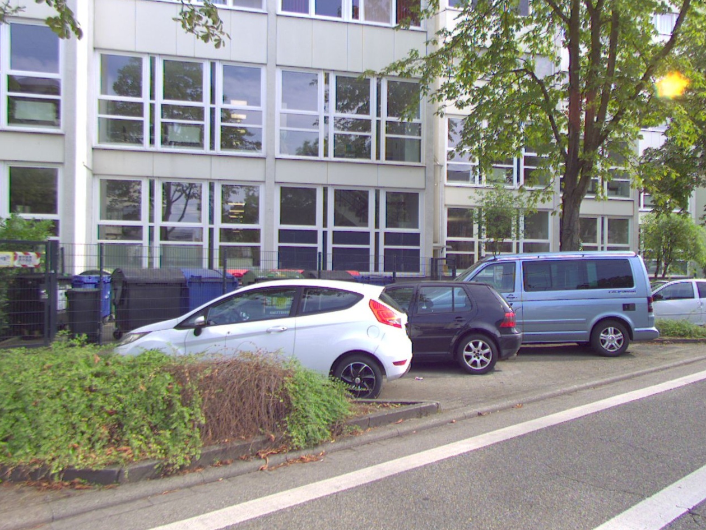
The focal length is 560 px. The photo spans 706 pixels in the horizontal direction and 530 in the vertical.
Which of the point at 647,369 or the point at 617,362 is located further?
the point at 617,362

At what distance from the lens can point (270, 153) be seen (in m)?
18.1

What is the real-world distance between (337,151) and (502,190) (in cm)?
732

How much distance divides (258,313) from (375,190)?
1261 cm

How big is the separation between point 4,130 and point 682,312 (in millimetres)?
18705

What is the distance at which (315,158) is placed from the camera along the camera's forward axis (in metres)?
18.4

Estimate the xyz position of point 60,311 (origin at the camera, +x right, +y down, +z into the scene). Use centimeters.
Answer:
(-623, 96, 1197)

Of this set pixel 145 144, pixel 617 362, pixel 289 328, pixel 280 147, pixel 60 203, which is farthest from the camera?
pixel 280 147

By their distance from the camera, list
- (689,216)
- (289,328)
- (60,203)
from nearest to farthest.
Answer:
(289,328) < (60,203) < (689,216)

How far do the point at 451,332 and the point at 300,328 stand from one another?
2.95 m

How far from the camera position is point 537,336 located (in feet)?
34.7

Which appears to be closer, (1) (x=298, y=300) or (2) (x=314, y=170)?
(1) (x=298, y=300)

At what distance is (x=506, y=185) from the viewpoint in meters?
24.0

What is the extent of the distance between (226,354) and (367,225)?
12.6 metres

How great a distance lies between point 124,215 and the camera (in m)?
20.2

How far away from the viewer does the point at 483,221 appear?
20537mm

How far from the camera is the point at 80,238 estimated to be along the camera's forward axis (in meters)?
15.9

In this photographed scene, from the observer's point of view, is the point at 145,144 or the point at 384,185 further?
the point at 384,185

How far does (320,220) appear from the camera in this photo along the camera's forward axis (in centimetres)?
1853

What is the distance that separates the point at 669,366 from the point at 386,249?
10.9 meters

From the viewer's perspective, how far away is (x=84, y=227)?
16.2 m

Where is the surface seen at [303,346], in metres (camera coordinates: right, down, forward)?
(-0.59, 0.94, 6.63)

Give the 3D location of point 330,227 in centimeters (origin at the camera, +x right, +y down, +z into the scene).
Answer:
(-73, -119, 1859)
